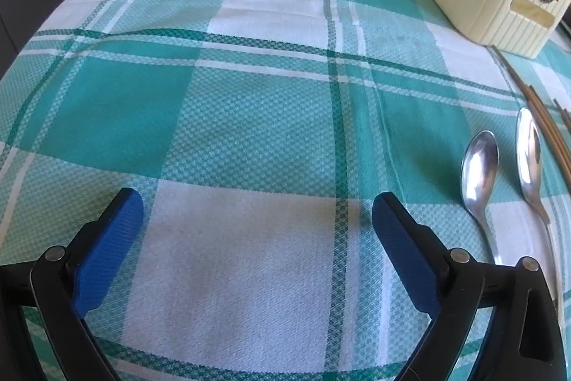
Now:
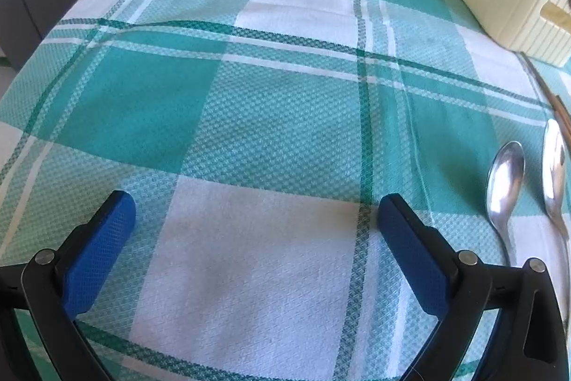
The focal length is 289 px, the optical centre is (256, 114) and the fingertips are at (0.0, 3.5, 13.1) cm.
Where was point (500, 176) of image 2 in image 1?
[474, 165]
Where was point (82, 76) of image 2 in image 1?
[61, 86]
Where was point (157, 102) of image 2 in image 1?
[135, 109]
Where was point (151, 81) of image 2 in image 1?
[129, 89]
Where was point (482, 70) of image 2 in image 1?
[452, 65]
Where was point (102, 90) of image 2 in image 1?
[81, 99]
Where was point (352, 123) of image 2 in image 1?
[325, 122]
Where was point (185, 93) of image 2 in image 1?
[162, 100]
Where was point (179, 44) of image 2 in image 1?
[154, 52]
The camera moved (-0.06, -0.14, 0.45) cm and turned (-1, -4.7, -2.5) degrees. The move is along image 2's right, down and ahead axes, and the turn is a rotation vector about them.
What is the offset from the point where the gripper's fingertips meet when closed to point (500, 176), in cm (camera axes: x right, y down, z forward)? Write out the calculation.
In image 1: (474, 165)
Lens distortion: too large to triangulate
Estimated depth ≈ 10.0 cm
Right of the camera ≈ 11.9 cm
Down from the camera ≈ 3.0 cm
Offset = (right, down, depth) - fingertips = (11.9, 3.0, 10.0) - (0.0, 3.5, 13.1) = (11.9, -0.5, -3.1) cm
If I closed now, would that point be between the fingertips? no
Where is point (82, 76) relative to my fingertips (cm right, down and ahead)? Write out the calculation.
In image 1: (61, 86)
Lens distortion: too large to triangulate
Estimated depth ≈ 15.1 cm
Right of the camera ≈ -10.5 cm
Down from the camera ≈ -2.3 cm
Offset = (right, down, depth) - fingertips = (-10.5, -2.3, 15.1) - (0.0, 3.5, 13.1) = (-10.5, -5.8, 2.0) cm
If I closed now, would that point be between the fingertips? no
